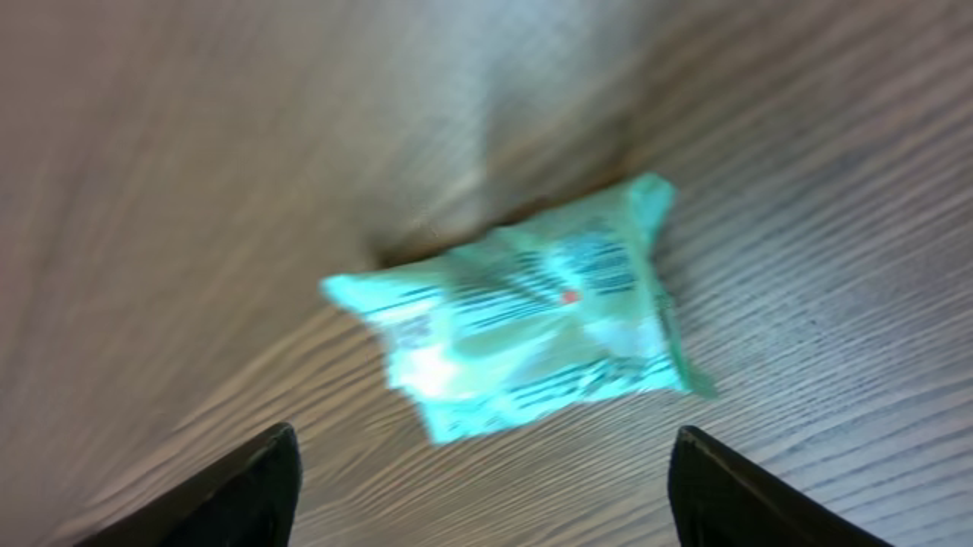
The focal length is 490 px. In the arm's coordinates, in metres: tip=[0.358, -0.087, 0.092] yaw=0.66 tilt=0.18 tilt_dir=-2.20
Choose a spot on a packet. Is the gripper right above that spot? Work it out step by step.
Packet: at (522, 324)
Spot straight below the gripper: (524, 265)
Gap right in the image ≈ 0.001 m
Gap up in the image ≈ -0.018 m
Image right, in the arm's axes = (cos(yaw), sin(yaw)) = (cos(0.66), sin(0.66)) = (0.790, 0.613)
Image up, in the arm's axes = (-sin(yaw), cos(yaw)) = (-0.613, 0.790)
Move = gap right × image right + gap up × image up = 0.001 × (0.790, 0.613) + (-0.018) × (-0.613, 0.790) = (0.012, -0.014) m
Goal = tip + move = (0.358, -0.087) + (0.012, -0.014) = (0.370, -0.101) m
Length of the move = √(0.012² + (-0.014)²) = 0.018 m
Lined up (within 0.02 m)? 0.018 < 0.02, so yes
